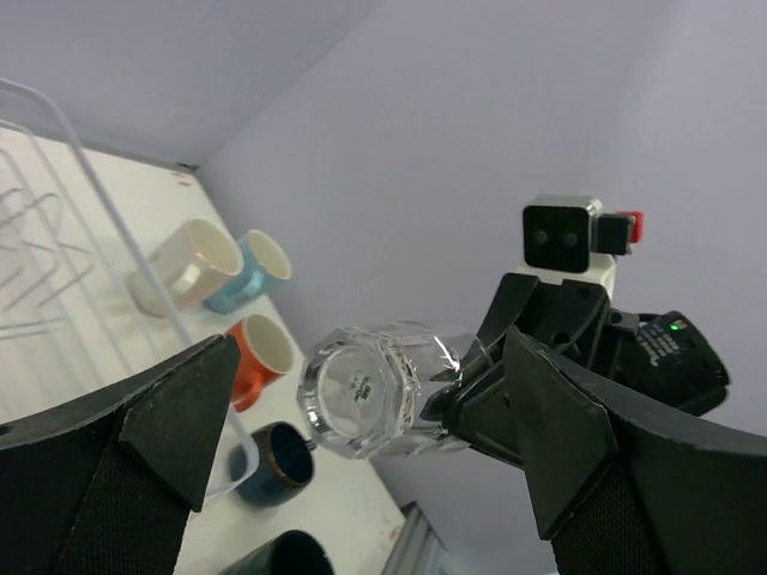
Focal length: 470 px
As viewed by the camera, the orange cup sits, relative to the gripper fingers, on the left.
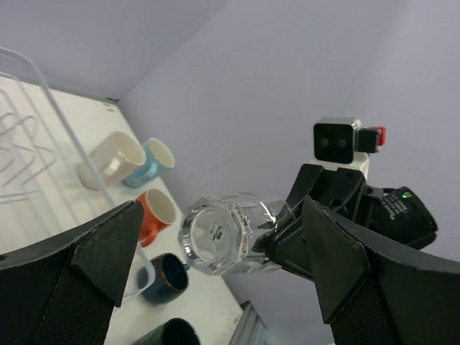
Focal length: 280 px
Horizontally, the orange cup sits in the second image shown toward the left.
